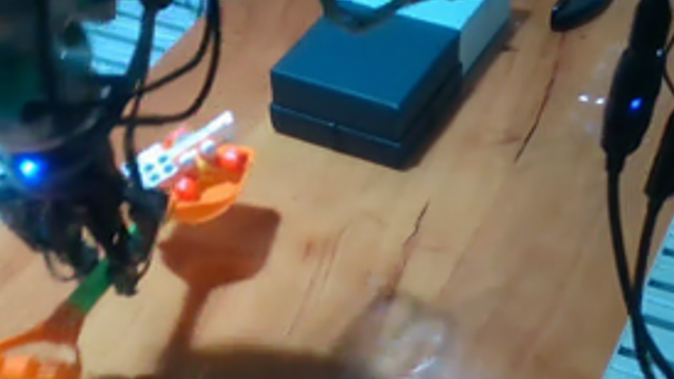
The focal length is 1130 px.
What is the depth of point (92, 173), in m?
0.756
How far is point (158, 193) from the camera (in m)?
0.795
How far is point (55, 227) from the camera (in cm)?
81.3
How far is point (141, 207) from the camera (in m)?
0.792
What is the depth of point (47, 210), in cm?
79.5
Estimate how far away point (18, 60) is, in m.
0.678
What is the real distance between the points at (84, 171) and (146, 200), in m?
0.054
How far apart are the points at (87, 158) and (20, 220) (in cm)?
10.8
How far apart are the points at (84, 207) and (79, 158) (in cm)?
5.2
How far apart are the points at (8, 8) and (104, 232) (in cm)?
20.9
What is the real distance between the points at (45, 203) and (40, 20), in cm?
16.8
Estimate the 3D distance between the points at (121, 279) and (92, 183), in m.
0.111
